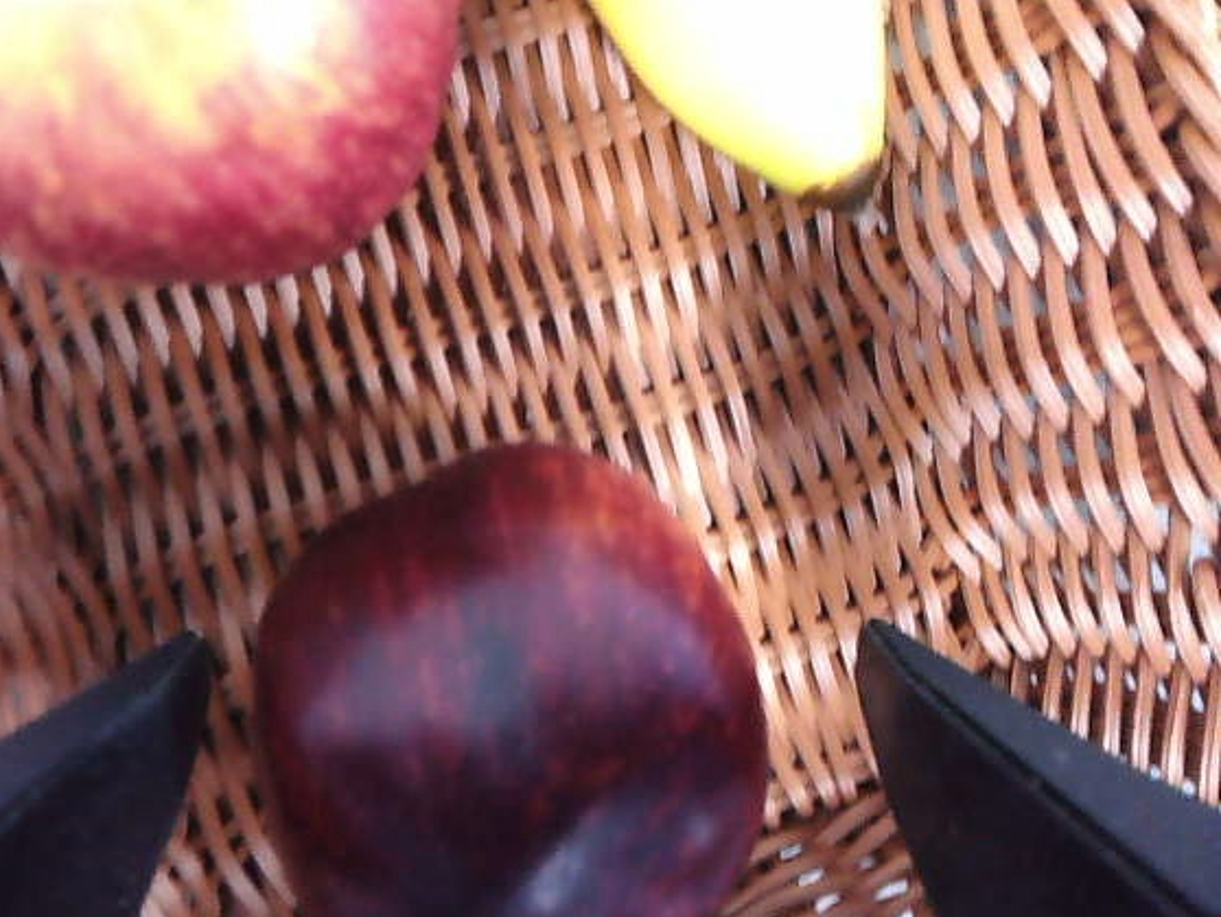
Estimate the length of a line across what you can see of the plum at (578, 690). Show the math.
Real size ≈ 5.6 cm
Edges: (254, 690), (760, 690)
Apparent size = 760 − 254 = 506 px
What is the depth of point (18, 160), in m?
0.097
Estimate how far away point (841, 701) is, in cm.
16.6
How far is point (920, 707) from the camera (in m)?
0.103
